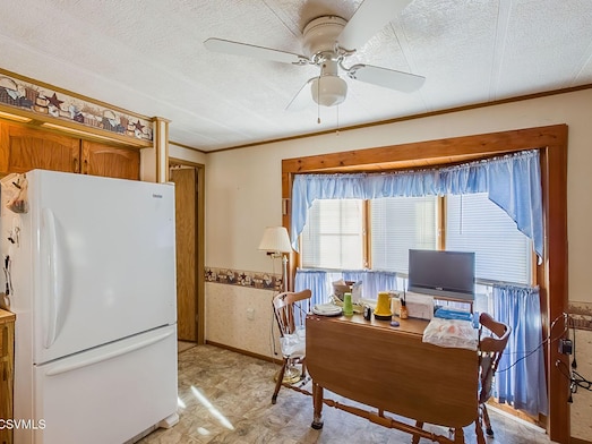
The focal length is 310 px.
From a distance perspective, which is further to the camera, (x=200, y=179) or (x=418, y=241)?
(x=200, y=179)

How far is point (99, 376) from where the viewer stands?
188cm

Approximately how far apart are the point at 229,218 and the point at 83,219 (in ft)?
5.95

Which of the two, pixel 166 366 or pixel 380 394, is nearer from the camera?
pixel 380 394

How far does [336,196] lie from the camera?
3021 millimetres

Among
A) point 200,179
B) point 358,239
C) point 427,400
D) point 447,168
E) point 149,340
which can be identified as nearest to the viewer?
point 427,400

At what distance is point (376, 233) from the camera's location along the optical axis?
3.00 m

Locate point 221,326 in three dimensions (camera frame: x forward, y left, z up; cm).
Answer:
(366, 84, -120)

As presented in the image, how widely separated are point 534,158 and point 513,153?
154mm

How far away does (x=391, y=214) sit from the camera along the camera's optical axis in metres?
2.91

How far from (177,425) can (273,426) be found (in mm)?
684

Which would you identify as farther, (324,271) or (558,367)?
(324,271)

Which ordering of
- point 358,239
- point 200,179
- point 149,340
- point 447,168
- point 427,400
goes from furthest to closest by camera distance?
1. point 200,179
2. point 358,239
3. point 447,168
4. point 149,340
5. point 427,400

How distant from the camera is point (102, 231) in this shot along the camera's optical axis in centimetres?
190

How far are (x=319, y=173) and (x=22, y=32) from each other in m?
2.20

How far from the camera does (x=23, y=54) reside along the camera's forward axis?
1.67 meters

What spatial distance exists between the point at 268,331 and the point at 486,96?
111 inches

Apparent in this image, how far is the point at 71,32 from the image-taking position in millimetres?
1459

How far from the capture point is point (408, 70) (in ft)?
5.62

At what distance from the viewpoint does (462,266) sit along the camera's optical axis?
222cm

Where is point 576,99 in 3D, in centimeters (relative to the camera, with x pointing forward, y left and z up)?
(185, -178, 78)

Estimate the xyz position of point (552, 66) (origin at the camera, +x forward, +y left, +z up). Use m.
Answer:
(1.60, -1.41, 0.85)

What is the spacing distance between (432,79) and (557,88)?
852mm
